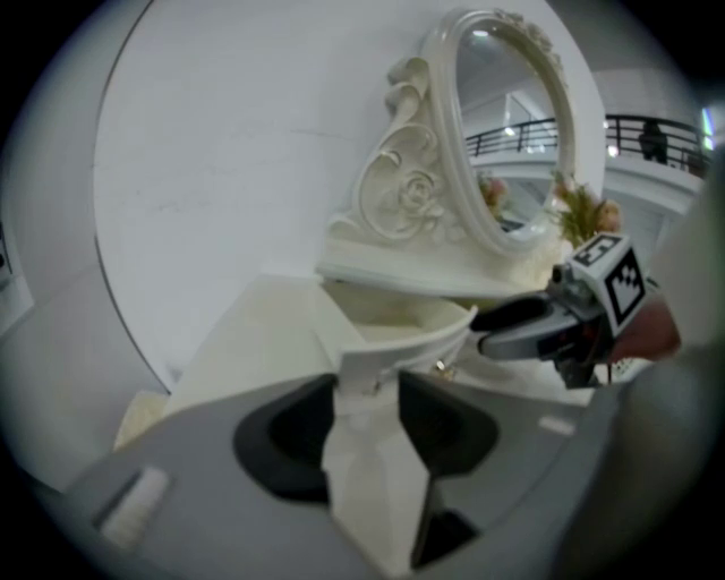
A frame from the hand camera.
The spot at (x=451, y=203) is at a depth of 10 inches.
The spot at (x=297, y=293) is at a depth of 10 inches.
The spot at (x=252, y=300) is at a depth of 9 inches.
The spot at (x=363, y=258) is at a depth of 8 inches.
The spot at (x=219, y=245) is at a depth of 10 inches.
The spot at (x=492, y=201) is at a depth of 15 inches.
From the viewpoint of this photo, the spot at (x=274, y=281) is 11 inches away.
The actual distance between the spot at (x=252, y=300) and the spot at (x=363, y=258) is close to 7 inches.
